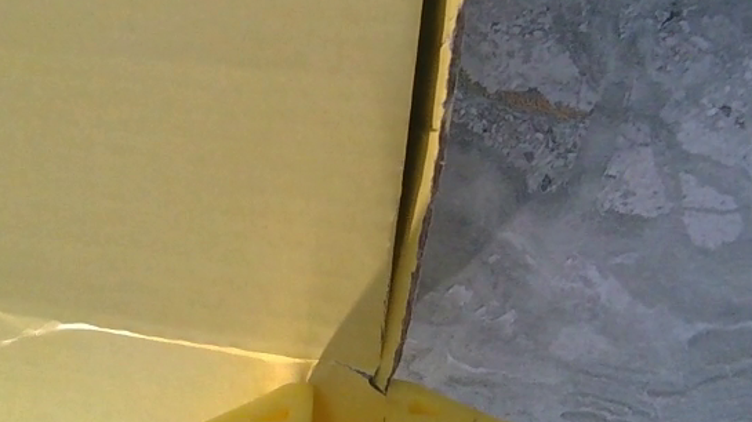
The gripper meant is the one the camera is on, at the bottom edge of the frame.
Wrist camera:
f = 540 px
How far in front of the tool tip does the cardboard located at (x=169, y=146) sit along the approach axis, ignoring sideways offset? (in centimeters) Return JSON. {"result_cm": 1.6}
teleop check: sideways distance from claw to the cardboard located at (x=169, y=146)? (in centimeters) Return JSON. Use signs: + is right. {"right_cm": -3.0}
